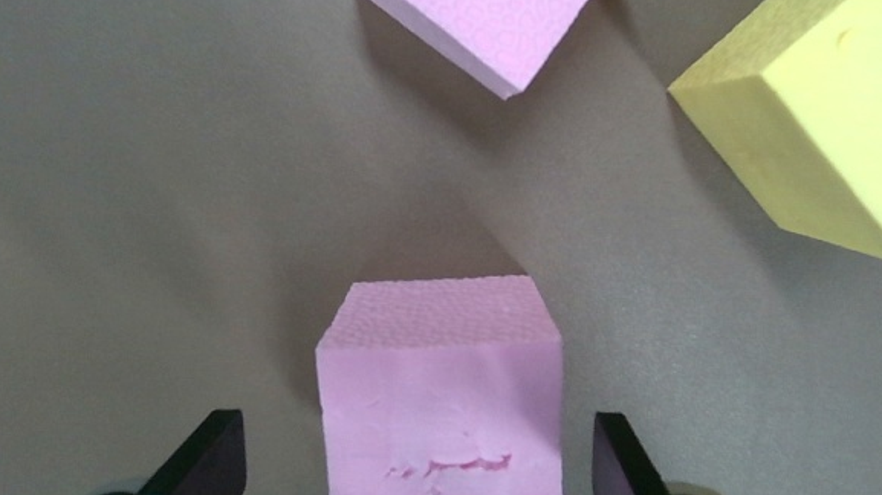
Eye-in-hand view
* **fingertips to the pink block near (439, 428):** 24 millimeters
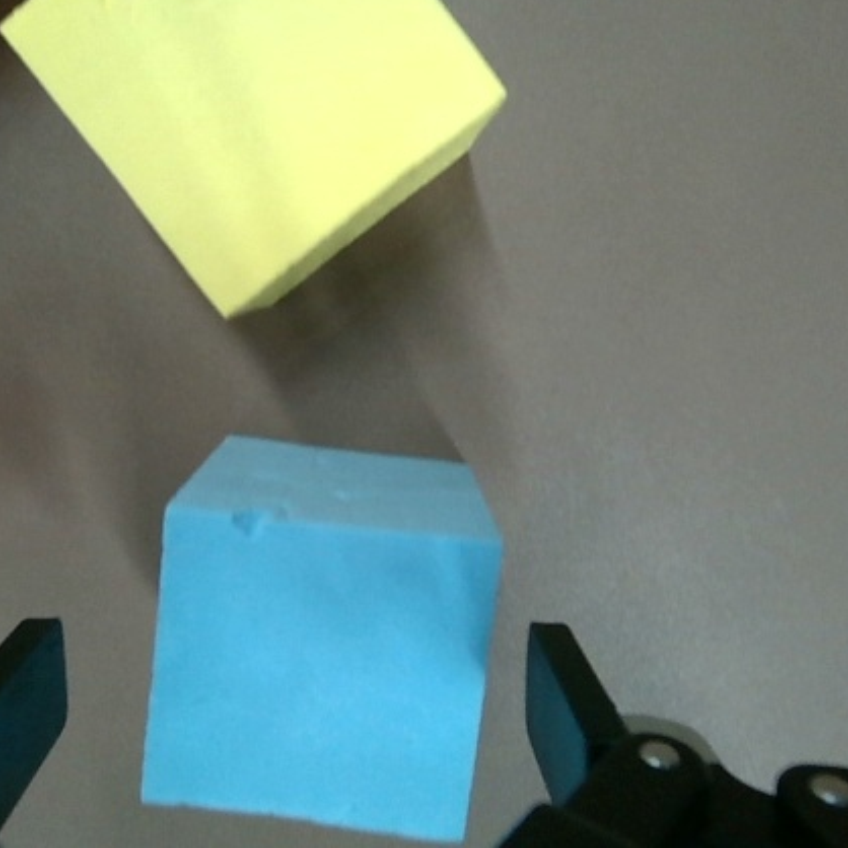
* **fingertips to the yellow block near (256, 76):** 116 millimeters
